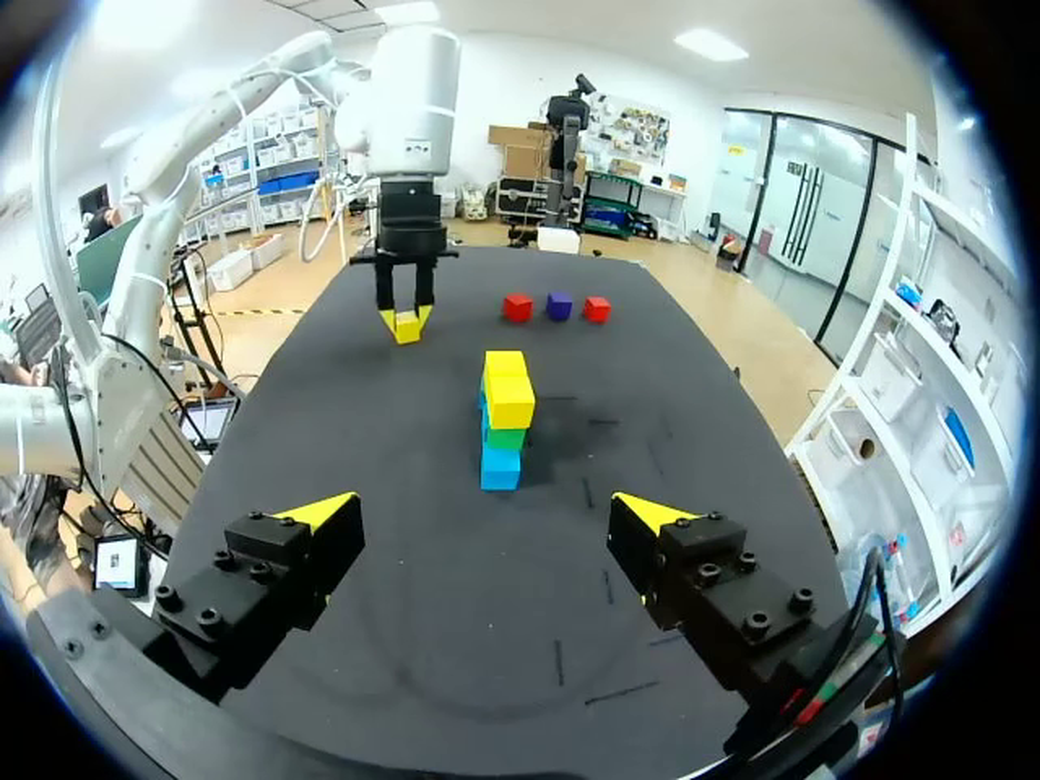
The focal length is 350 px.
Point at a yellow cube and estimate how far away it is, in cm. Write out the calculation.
Position in the image: (511, 394)
Edge pixels: (510, 377), (510, 428)
Size in the image = 428 - 377 = 51 px
Real size ~ 3.8 cm
Distance from the camera = focal length * real size / size in the image = 350 * 3.8 / 51 = 26.1 cm
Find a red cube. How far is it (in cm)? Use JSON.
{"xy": [597, 307], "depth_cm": 50.9}
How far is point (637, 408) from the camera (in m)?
0.379
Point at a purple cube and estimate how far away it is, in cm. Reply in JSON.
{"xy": [558, 307], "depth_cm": 50.9}
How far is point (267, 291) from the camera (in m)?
2.174
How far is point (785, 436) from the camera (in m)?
1.418
